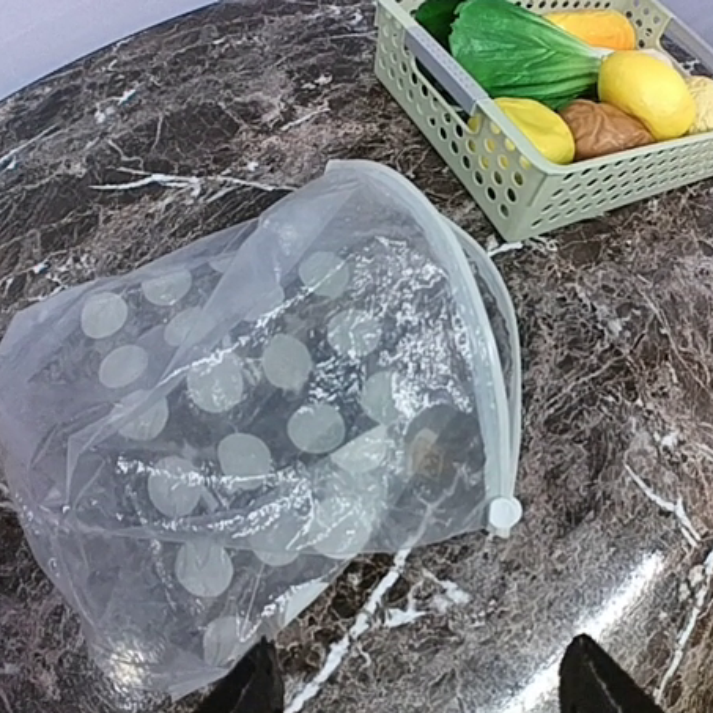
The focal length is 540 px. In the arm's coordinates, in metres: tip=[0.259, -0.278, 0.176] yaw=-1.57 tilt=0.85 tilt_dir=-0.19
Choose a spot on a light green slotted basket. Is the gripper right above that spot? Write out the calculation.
Light green slotted basket: pixel (531, 195)
Spot straight below the gripper: (354, 626)
Error right in the picture ≈ 0.089 m
Error up in the picture ≈ 0.223 m
Picture right, in the arm's axes = (cos(yaw), sin(yaw)) = (cos(-1.57), sin(-1.57)) = (0.001, -1.000)
Picture up, in the arm's axes = (-sin(yaw), cos(yaw)) = (1.000, 0.001)
Move = error right × picture right + error up × picture up = 0.089 × (0.001, -1.000) + 0.223 × (1.000, 0.001) = (0.223, -0.089) m
Target = tip + move = (0.259, -0.278) + (0.223, -0.089) = (0.482, -0.367) m
Distance to move = √(0.223² + (-0.089)²) = 0.240 m
Lined up (within 0.02 m)? 0.240 ≥ 0.02, so no
